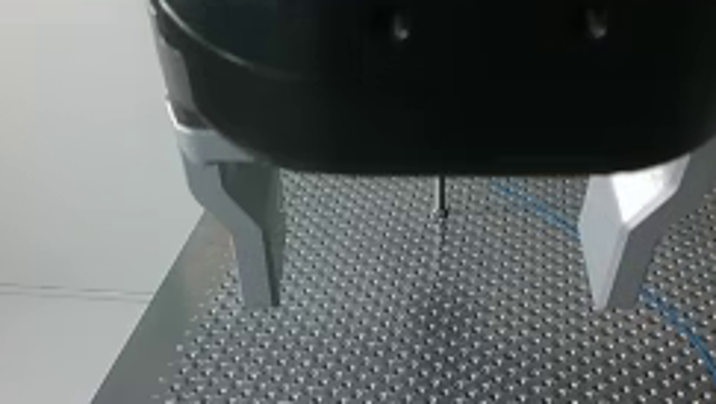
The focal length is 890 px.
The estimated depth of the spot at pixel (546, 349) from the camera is 0.7 m.
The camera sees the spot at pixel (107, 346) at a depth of 1.8 m.
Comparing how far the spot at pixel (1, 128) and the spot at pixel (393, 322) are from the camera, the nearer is the spot at pixel (393, 322).
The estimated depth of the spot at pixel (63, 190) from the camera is 1.8 m.
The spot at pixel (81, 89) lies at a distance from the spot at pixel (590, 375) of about 1.3 m.
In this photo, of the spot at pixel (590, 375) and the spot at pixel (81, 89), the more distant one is the spot at pixel (81, 89).
